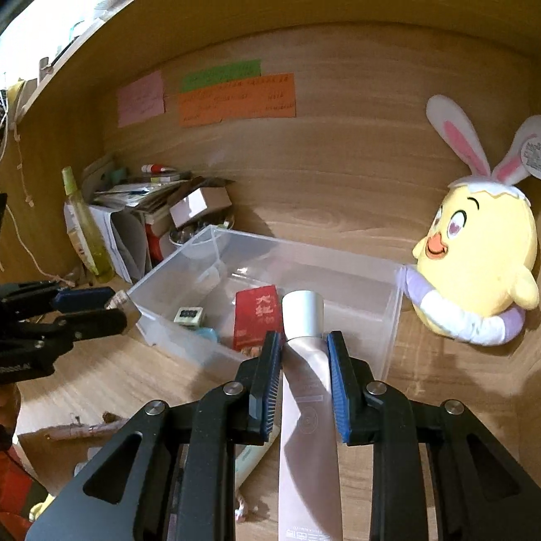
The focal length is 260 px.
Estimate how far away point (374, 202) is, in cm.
33.8
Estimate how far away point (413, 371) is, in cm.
23.6
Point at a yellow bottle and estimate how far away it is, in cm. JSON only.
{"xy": [84, 235], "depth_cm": 30.9}
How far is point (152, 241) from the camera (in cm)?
37.0
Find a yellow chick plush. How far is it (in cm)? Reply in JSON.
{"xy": [472, 288], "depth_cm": 19.2}
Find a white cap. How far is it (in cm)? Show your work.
Pixel: (301, 307)
Edges: (283, 316), (323, 313)
Size in the image = √((323 − 283)² + (316 − 313)²) = 40 px
Real size ≈ 2.0 cm
Distance from the camera = focal length × real size ÷ size in the image = 260 × 2.0 ÷ 40 = 13.0 cm
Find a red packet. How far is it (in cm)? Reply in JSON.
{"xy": [258, 307], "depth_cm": 30.4}
